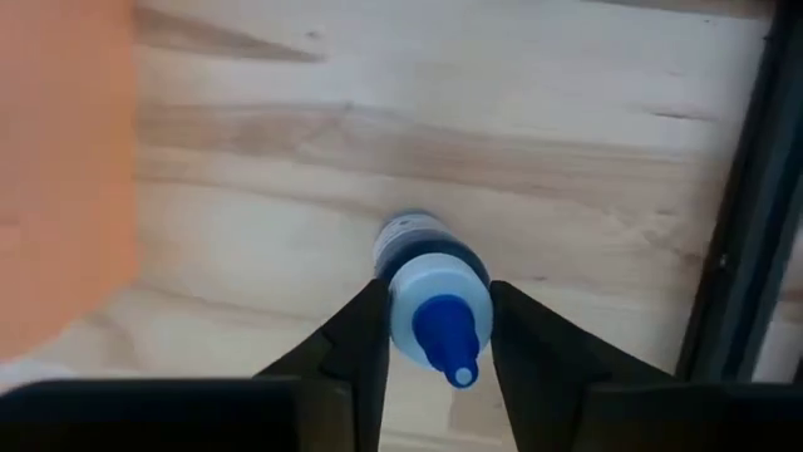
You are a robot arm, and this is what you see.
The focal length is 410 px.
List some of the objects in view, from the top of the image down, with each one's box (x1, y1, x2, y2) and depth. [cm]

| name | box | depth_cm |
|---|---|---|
| black metal bar | [676, 0, 803, 382] | 17.6 |
| orange board | [0, 0, 136, 358] | 16.6 |

